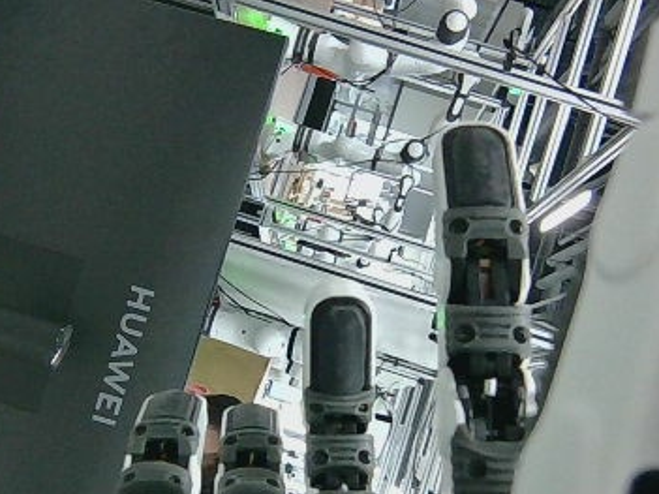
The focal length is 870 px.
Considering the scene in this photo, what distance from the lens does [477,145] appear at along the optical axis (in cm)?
21.6

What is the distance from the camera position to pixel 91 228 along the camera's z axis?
2.118 ft

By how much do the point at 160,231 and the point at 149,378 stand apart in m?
0.109

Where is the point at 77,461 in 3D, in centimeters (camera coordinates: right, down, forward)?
(-18.6, 15.8, 62.6)

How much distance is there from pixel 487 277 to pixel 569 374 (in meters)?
0.096

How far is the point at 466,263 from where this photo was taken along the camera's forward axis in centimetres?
18.1

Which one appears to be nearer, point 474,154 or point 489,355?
point 489,355

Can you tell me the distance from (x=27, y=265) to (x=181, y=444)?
0.488 m

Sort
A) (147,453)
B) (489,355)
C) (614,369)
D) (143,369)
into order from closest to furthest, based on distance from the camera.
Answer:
(614,369), (489,355), (147,453), (143,369)

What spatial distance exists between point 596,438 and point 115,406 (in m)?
0.590

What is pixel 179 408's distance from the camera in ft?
0.692

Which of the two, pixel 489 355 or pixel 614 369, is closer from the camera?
pixel 614 369

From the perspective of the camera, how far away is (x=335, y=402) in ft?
0.715

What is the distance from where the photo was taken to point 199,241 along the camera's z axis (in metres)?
0.644

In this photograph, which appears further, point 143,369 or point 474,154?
point 143,369

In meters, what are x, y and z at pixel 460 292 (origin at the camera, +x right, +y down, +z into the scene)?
(0.027, 0.009, 0.181)

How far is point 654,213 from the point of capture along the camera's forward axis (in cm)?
8.0

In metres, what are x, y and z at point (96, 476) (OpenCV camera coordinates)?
(-0.172, 0.169, 0.625)

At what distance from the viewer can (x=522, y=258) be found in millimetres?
181

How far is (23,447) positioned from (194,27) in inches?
13.41

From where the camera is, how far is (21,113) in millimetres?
661

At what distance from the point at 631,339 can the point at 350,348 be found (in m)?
0.145

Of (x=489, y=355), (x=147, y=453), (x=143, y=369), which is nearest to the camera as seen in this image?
(x=489, y=355)
